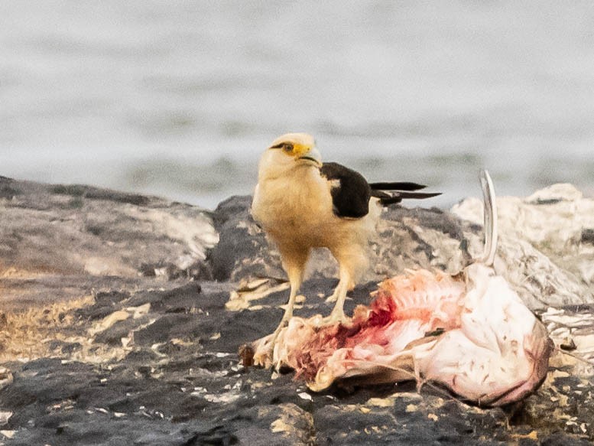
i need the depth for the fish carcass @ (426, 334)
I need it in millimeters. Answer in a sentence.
The fish carcass @ (426, 334) lies at roughly 2223 mm from the camera.
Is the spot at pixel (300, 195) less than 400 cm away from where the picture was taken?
Yes.
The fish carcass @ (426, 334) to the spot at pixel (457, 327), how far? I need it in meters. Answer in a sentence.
A string stretched from the fish carcass @ (426, 334) to the spot at pixel (457, 327) would measure 0.057 m.
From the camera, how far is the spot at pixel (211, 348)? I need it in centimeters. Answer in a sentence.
Along the camera's viewing axis, the spot at pixel (211, 348) is 248.9 cm out.
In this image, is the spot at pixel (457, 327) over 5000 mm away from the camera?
No.
